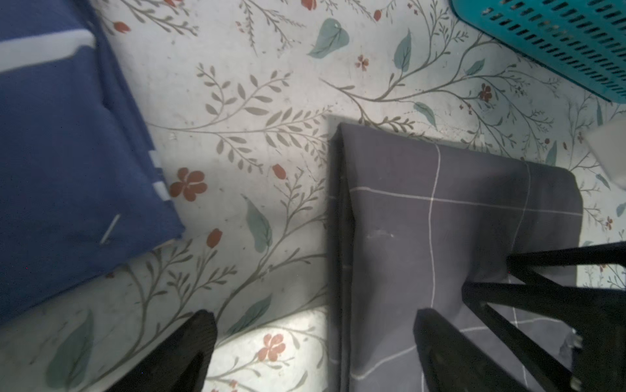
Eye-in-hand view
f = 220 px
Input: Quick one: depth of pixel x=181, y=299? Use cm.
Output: Somewhere near 11.1 centimeters.
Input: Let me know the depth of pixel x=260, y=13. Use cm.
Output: Roughly 13.0 centimeters.
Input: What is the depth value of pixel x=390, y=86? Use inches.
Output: Estimated at 6.2 inches.
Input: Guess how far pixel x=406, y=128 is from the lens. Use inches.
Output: About 6.4 inches from the camera.
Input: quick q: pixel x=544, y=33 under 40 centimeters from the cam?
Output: Yes
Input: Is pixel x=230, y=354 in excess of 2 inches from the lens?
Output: Yes
